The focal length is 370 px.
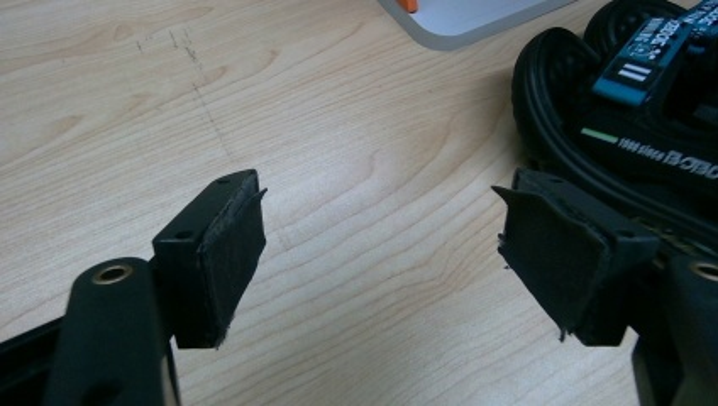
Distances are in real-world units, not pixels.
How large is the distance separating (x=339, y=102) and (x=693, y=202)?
175 mm

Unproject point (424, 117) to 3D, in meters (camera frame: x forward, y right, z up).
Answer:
(0.215, 0.039, 0.050)

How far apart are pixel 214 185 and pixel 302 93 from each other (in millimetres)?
134

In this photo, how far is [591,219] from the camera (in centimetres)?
7.7

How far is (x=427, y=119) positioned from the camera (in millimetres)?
215

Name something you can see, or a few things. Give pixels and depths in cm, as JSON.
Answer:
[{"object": "sandals", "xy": [625, 127], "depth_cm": 15.9}]

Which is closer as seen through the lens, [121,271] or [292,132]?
[121,271]

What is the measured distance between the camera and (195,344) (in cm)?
7.9

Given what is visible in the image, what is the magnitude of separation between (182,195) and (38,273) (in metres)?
0.066

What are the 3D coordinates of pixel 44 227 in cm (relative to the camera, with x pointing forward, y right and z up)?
(16.8, -14.4, -1.2)

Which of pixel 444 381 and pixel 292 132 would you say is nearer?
pixel 444 381

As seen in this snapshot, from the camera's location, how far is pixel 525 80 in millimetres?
195

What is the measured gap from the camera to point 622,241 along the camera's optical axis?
2.74 inches

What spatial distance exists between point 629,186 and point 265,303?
17.0 centimetres

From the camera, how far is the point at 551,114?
18.5cm

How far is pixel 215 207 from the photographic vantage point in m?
0.085

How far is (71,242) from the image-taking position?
0.165 m
